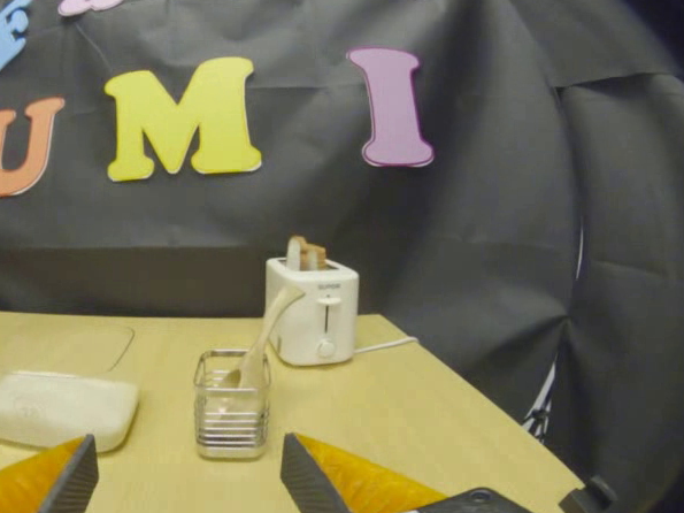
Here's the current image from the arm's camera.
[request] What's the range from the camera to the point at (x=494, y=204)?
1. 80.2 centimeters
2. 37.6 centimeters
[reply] 1
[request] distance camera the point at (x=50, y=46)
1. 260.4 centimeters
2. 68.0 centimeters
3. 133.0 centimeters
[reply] 2
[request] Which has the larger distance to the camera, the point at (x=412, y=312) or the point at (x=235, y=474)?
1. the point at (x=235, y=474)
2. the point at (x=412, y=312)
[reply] 2
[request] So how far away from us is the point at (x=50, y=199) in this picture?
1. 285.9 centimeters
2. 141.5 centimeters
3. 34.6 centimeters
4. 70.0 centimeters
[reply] 4
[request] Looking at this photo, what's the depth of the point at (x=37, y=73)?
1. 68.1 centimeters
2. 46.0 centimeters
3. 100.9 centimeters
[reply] 1
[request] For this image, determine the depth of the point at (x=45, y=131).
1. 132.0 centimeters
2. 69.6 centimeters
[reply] 2
